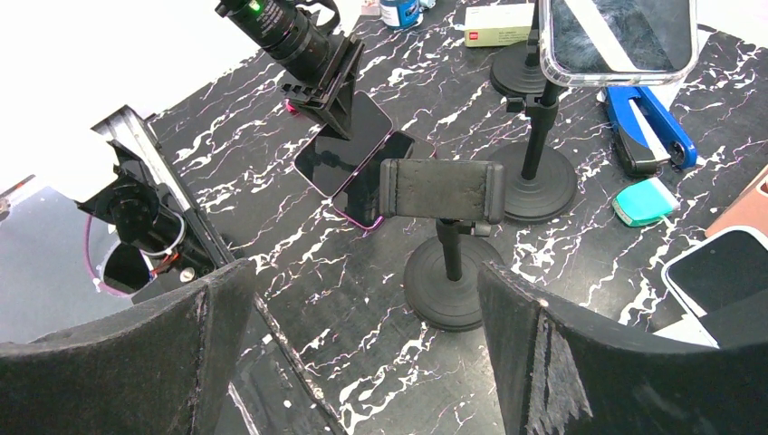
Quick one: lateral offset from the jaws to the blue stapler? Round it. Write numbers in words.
Right by thirteen inches.
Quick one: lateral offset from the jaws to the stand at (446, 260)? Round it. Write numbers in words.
Right by three inches.
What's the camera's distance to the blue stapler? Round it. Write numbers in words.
Seventeen inches.
